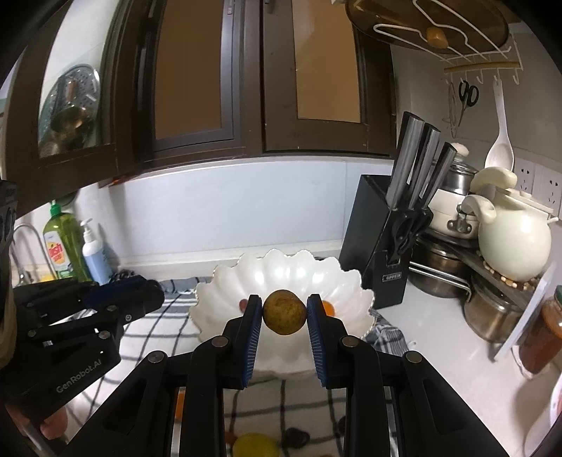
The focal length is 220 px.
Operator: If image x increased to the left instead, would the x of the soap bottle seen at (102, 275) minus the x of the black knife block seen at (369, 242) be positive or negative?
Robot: Positive.
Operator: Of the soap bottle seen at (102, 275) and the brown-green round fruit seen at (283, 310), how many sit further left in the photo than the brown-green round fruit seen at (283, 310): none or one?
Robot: One.
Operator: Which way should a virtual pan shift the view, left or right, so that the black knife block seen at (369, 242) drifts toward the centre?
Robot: Right.
